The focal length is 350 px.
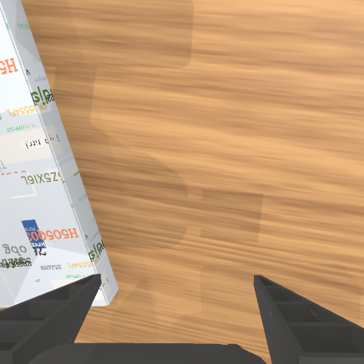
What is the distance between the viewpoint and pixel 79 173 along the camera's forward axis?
22.4cm

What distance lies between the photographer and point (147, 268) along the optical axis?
24.0 cm

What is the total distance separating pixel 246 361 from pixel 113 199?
0.17 m

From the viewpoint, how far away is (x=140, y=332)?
0.27 meters

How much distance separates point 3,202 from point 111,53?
11.7 cm

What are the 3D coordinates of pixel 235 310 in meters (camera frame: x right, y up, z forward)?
(0.036, -0.088, 0.235)

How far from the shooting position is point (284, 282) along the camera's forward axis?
21.7 cm

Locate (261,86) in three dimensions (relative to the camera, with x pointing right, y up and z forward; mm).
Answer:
(41, 49, 176)

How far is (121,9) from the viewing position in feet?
0.59

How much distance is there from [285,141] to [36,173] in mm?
144

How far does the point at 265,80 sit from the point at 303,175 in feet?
0.18

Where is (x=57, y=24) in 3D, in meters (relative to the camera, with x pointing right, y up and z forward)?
(-0.067, 0.085, 0.191)

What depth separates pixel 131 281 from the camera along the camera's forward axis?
0.814 feet

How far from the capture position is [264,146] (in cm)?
18.7

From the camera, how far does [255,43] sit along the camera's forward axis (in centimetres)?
16.9

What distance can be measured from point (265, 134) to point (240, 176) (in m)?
0.03

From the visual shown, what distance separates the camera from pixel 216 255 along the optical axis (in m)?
0.22
